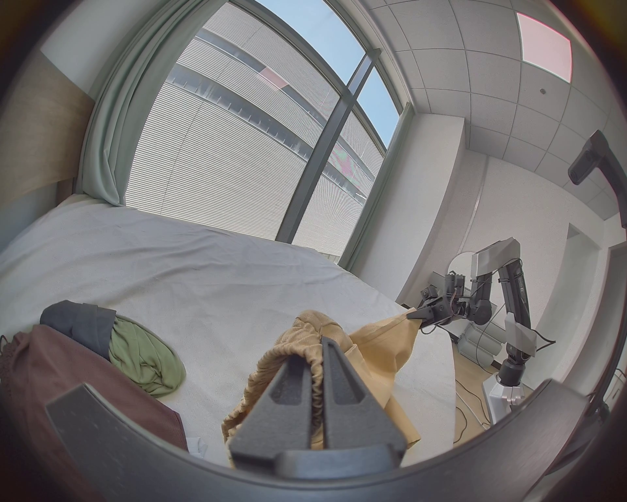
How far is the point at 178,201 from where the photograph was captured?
88.3cm

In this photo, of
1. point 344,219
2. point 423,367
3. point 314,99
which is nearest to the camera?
point 423,367

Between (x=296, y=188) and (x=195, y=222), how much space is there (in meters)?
0.928

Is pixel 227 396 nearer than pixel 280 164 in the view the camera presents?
Yes

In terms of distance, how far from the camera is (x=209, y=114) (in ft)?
2.549

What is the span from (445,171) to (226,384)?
8.690 ft

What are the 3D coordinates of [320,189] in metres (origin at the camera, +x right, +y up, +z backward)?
(0.076, 0.609, -1.610)

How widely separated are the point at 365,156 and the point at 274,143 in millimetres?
1209

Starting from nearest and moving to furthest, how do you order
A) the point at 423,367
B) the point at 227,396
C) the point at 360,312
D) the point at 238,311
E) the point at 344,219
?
1. the point at 227,396
2. the point at 238,311
3. the point at 423,367
4. the point at 360,312
5. the point at 344,219

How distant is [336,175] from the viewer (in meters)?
1.666

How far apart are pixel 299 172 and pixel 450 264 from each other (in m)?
2.417

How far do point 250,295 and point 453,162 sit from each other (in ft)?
8.592

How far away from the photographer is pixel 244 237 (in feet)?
3.674

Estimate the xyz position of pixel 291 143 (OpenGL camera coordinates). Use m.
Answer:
(-0.188, 0.915, -1.292)

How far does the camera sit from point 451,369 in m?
0.491

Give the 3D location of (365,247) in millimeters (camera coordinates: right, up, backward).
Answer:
(701, 50, -2208)

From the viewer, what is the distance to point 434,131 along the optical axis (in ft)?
5.798

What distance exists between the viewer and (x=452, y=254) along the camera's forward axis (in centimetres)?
205.9

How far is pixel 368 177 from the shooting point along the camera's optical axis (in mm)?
2036

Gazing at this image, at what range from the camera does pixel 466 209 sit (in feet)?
6.455

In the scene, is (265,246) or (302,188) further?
(302,188)

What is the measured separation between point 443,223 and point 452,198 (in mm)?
436

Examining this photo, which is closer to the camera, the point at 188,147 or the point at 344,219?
the point at 188,147
